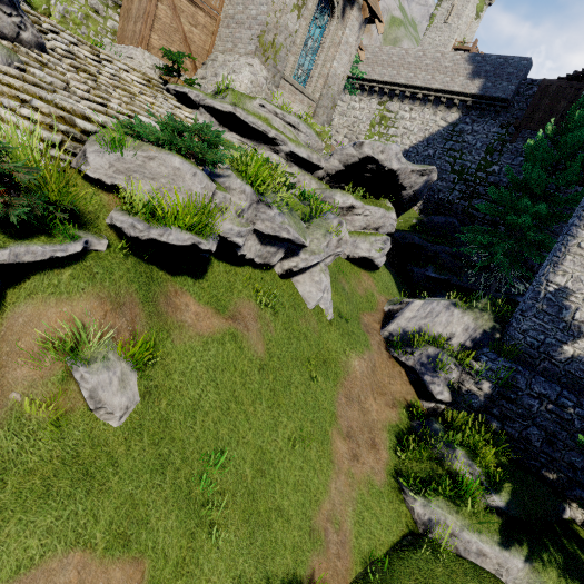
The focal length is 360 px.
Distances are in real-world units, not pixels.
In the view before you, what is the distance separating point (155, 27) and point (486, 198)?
2149 cm

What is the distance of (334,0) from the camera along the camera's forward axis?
16647 millimetres

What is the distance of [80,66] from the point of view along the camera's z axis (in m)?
11.3

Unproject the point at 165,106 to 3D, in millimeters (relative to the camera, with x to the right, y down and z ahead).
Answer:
(-4591, -6732, 13310)

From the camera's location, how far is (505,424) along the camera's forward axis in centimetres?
1103

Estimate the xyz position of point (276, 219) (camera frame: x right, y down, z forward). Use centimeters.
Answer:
(-36, -174, 875)

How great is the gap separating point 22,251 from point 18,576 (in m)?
3.87

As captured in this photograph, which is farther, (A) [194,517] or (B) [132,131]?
(B) [132,131]

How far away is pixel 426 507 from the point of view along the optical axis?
8.87 m

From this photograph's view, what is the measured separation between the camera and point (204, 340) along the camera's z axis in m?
7.40

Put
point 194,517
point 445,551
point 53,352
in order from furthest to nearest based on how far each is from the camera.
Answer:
1. point 445,551
2. point 194,517
3. point 53,352

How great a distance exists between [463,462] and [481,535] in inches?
67.7

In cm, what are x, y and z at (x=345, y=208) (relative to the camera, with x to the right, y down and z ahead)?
(245, -376, 1622)

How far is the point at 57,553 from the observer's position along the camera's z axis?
434 centimetres

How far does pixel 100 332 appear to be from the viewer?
5.80 m

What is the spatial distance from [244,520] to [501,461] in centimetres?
768

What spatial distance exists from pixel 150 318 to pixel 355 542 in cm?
665

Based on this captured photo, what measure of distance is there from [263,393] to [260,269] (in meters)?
3.56

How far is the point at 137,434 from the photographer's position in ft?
19.0

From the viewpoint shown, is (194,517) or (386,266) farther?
(386,266)

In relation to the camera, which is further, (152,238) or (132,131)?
(132,131)

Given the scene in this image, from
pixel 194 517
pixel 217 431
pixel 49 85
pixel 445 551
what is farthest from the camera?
pixel 49 85

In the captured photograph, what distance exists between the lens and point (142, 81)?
1330cm
